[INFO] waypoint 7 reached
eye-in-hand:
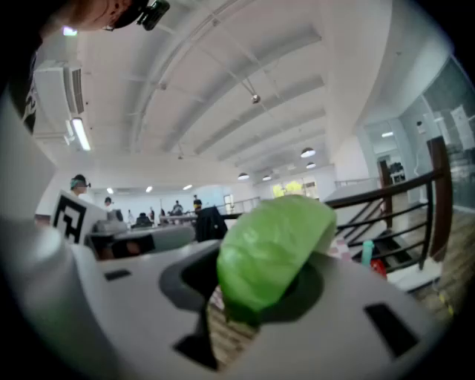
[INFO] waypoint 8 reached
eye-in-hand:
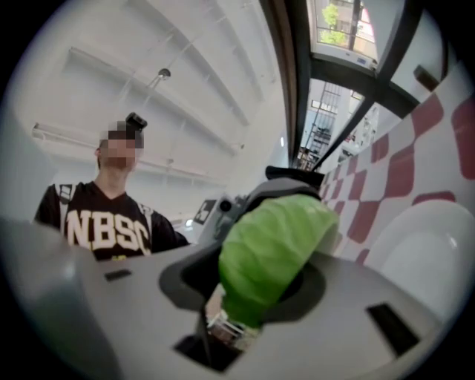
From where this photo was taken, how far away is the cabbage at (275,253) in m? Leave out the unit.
0.07

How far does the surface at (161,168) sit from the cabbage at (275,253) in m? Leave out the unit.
3.11

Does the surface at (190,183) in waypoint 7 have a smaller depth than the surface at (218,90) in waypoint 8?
No

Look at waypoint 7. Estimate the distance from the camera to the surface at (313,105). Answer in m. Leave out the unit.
2.80

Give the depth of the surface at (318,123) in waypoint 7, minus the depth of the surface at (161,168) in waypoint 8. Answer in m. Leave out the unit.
1.19

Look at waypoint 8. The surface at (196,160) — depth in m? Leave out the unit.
3.33

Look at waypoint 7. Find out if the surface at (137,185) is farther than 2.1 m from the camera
Yes

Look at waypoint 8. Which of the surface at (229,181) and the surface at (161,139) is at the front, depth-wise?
surface at (161,139)

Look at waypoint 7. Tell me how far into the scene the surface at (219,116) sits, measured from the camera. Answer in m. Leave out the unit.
3.15

